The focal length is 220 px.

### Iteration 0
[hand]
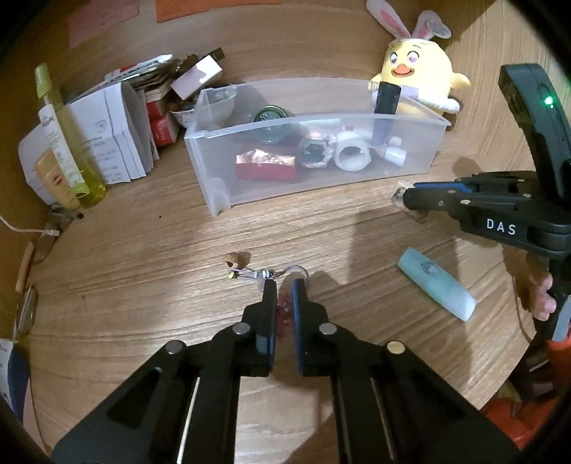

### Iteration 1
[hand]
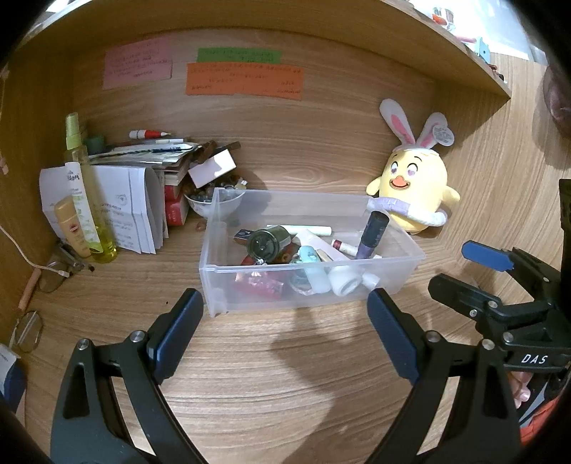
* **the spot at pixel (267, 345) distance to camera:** 20.1 cm
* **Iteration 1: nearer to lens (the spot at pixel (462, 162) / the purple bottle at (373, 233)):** the purple bottle at (373, 233)
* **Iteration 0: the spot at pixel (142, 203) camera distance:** 20.6 cm
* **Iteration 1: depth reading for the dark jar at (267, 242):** 25.1 cm
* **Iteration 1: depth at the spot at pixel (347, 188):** 47.7 cm
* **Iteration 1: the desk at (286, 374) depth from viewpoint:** 17.7 cm
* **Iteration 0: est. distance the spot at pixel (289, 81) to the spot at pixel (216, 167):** 18.5 cm
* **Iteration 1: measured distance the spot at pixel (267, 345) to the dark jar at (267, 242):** 11.5 cm
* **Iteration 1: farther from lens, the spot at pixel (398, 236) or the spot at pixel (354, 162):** the spot at pixel (354, 162)
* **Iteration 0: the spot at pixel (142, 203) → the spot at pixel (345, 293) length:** 22.3 cm
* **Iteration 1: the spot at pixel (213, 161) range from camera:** 31.6 cm
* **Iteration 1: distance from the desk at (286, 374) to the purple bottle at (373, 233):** 19.5 cm
